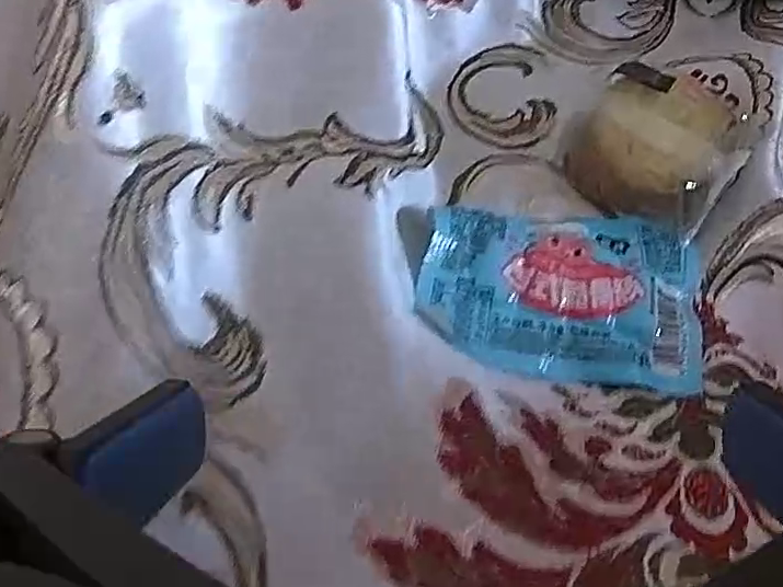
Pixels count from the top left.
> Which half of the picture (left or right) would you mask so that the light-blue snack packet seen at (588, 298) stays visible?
left
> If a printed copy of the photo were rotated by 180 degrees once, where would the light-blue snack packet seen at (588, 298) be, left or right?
left
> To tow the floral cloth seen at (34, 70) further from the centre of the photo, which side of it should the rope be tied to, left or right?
left
